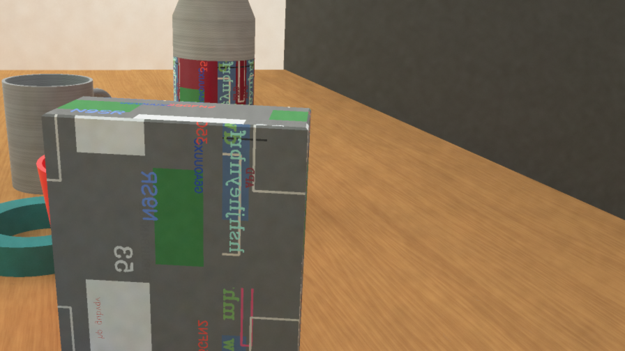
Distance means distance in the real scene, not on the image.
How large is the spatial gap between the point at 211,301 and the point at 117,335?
3.9 centimetres

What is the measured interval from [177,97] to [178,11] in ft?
0.253

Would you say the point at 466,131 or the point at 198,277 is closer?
the point at 198,277

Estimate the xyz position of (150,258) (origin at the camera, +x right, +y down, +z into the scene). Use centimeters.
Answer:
(-5.9, 3.0, 22.3)

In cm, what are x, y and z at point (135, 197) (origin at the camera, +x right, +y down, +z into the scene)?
(-6.3, 0.8, 21.6)

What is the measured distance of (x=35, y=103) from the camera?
598 millimetres

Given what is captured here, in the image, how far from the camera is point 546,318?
43.4 cm

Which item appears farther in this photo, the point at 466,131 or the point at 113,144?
the point at 466,131

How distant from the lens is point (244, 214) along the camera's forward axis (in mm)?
217

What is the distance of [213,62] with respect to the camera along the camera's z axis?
54.1 centimetres

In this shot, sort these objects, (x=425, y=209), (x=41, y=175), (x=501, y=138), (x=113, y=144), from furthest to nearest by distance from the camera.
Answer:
1. (x=501, y=138)
2. (x=425, y=209)
3. (x=41, y=175)
4. (x=113, y=144)

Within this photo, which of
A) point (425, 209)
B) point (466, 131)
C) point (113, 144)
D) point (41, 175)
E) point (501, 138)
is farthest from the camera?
point (466, 131)

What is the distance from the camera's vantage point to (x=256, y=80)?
1.428 meters

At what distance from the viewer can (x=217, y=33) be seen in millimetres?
534

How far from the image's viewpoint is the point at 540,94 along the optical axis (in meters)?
0.741

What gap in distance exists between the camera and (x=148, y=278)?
0.739 ft

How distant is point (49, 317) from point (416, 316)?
247 mm

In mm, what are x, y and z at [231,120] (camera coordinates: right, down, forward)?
(-28, -19, 212)

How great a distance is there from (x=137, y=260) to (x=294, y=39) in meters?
1.376

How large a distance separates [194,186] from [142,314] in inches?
2.20

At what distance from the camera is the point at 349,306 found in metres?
0.437

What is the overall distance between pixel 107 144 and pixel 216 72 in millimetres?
343

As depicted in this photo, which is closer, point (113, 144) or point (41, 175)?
point (113, 144)
